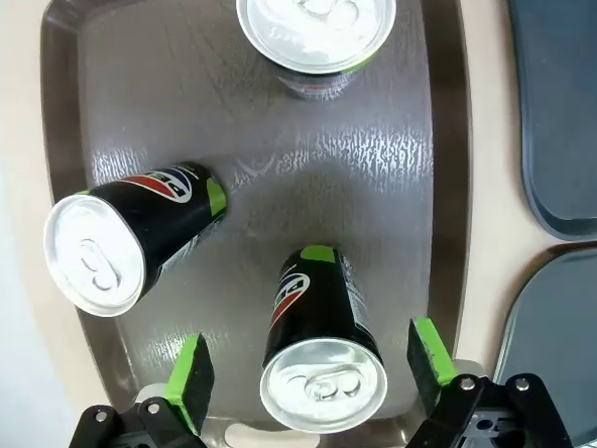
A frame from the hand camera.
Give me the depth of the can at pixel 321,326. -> Approximately 13.8 centimeters.
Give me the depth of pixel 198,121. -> Approximately 22.8 centimeters.
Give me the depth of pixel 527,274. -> Approximately 24.4 centimeters.
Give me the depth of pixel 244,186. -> Approximately 23.7 centimeters.
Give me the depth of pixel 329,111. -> Approximately 22.2 centimeters.
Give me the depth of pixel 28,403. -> Approximately 34.0 centimeters.
